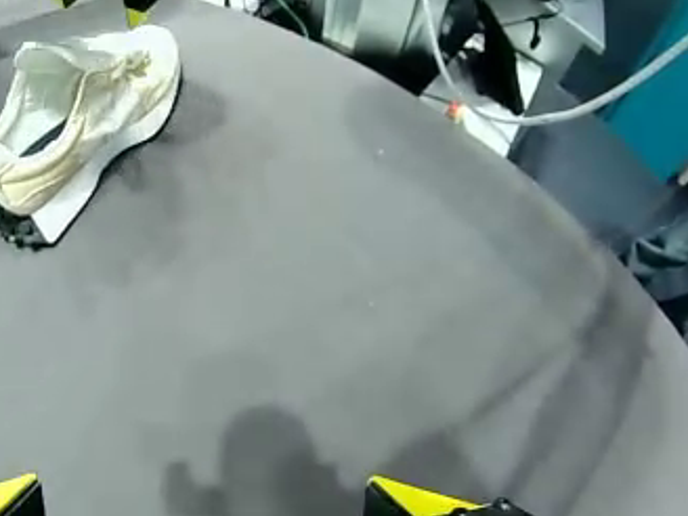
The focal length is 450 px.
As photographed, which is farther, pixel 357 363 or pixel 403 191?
pixel 403 191

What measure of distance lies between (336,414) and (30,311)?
0.276 meters

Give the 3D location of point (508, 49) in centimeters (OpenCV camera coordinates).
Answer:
(36.9, -43.8, 81.9)

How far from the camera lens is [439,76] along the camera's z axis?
0.946 m

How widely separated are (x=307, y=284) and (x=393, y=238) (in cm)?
9.9

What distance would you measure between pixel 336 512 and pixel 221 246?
0.243 metres

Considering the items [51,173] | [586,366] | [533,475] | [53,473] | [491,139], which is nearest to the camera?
[53,473]

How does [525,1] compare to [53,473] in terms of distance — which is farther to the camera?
[525,1]

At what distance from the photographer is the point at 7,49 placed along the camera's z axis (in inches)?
18.12

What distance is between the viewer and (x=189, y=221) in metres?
0.383

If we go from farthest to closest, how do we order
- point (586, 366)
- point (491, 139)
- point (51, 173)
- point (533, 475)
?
point (491, 139), point (586, 366), point (533, 475), point (51, 173)

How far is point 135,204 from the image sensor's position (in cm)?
37.9

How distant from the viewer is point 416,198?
0.453m

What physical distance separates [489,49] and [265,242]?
861mm

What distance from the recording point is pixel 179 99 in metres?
0.452

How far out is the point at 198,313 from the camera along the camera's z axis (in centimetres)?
34.5

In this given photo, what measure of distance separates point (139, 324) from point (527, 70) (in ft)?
3.761

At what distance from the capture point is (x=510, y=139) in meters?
0.891

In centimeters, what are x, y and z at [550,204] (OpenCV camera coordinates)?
(25.8, -7.2, 50.5)

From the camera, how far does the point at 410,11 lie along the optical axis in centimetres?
80.6

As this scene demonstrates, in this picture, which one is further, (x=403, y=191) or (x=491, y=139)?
(x=491, y=139)

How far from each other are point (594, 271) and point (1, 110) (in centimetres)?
74.0

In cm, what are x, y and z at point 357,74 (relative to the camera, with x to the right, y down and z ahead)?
(2.8, -23.0, 53.0)
